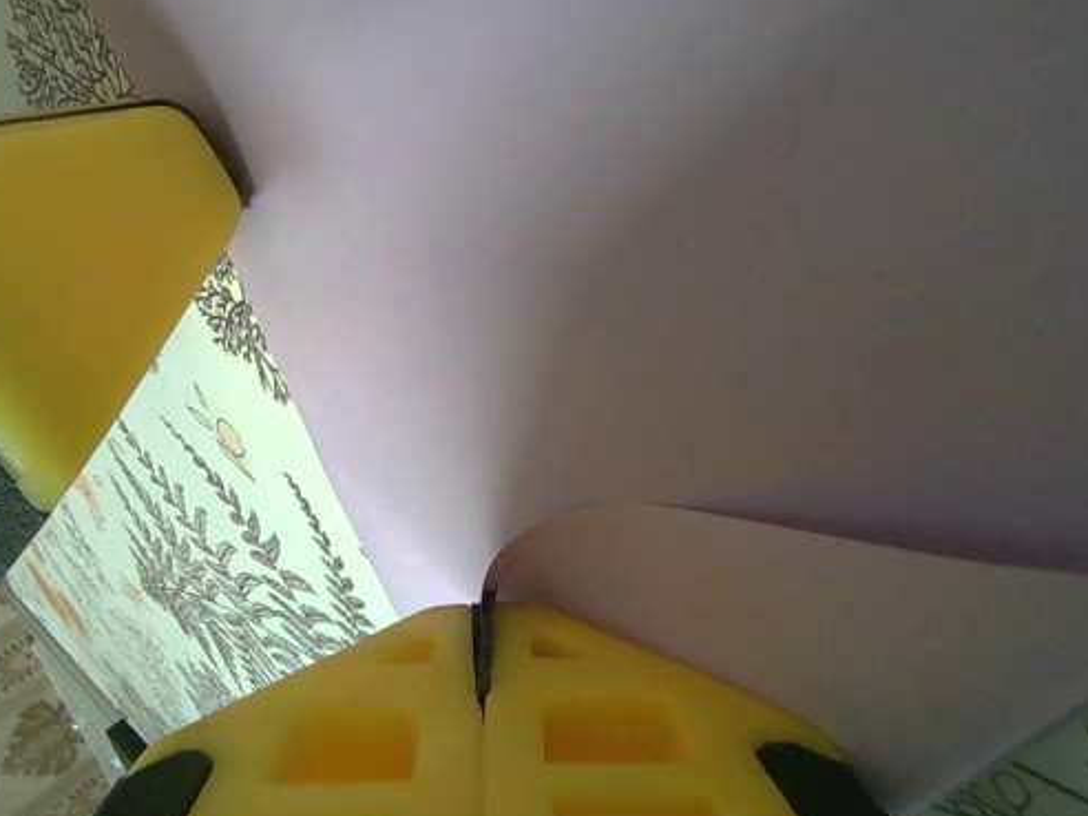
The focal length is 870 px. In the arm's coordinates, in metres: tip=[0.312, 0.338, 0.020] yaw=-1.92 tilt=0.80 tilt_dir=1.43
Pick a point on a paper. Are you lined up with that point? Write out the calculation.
Paper: pixel (686, 120)
Where the gripper would land if lowered straight down: (526, 607)
Gap right in the image ≈ 0.013 m
Gap up in the image ≈ 0.061 m
Image right, in the arm's axes = (cos(yaw), sin(yaw)) = (cos(-1.92), sin(-1.92)) = (-0.342, -0.940)
Image up, in the arm's axes = (-sin(yaw), cos(yaw)) = (0.940, -0.342)
Move = gap right × image right + gap up × image up = 0.013 × (-0.342, -0.940) + 0.061 × (0.940, -0.342) = (0.053, -0.033) m
Target = tip + move = (0.312, 0.338) + (0.053, -0.033) = (0.365, 0.305) m
Distance to move = √(0.053² + (-0.033)²) = 0.062 m
Lined up (within 0.02 m)? 0.062 ≥ 0.02, so no
